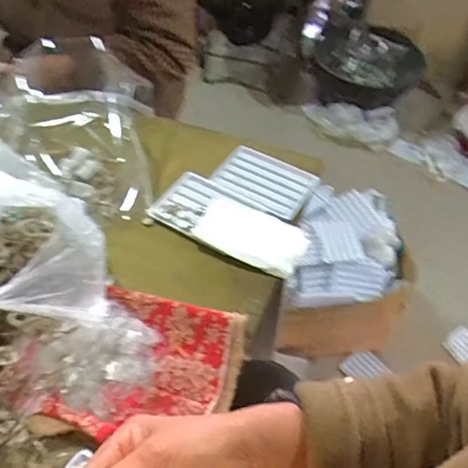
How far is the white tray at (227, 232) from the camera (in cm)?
62.8
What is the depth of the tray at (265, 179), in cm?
68.4
